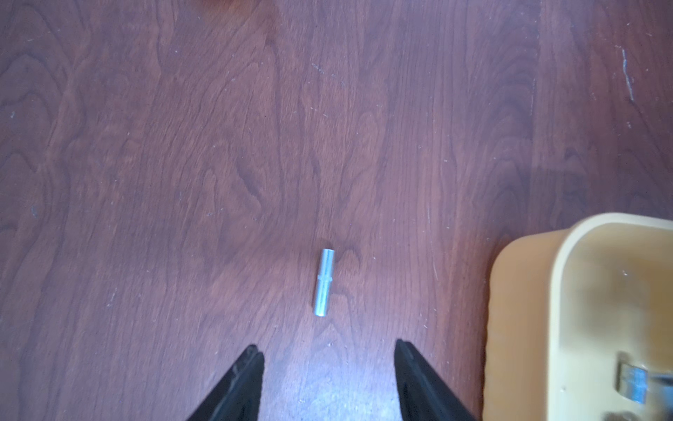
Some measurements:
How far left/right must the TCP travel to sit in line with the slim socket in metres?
left: 0.006
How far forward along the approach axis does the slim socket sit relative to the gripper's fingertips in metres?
0.074
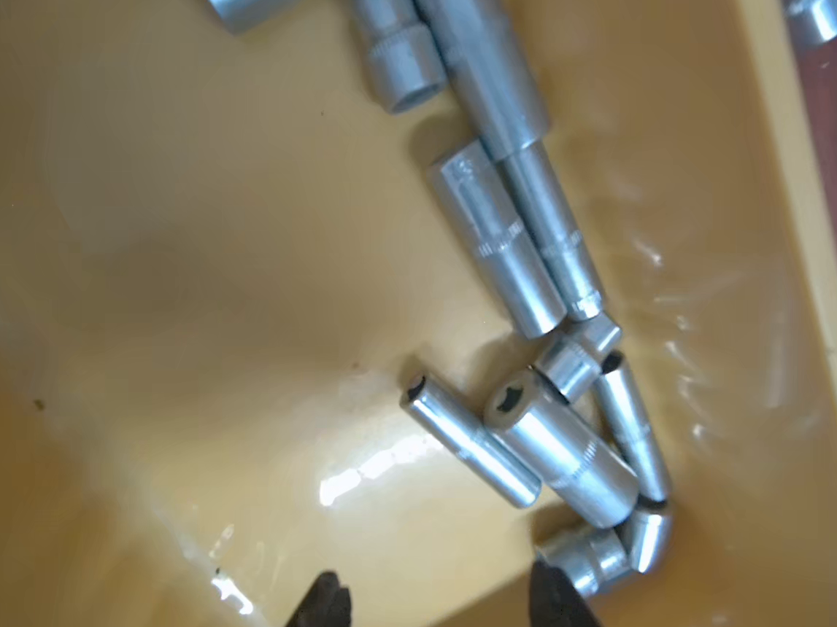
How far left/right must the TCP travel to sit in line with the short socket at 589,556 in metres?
right: 0.044
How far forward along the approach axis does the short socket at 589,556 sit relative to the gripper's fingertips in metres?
0.041
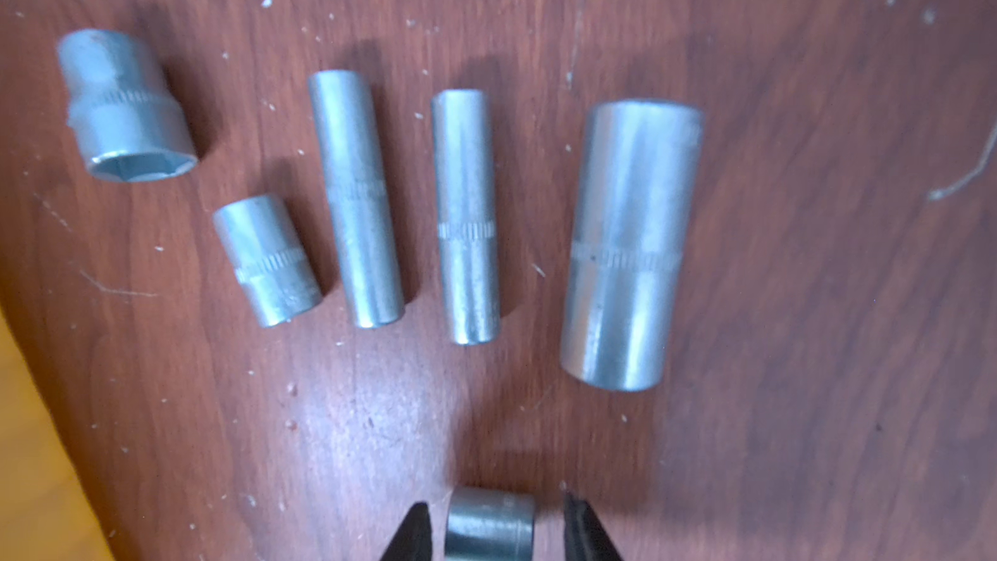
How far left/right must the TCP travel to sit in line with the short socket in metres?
left: 0.004
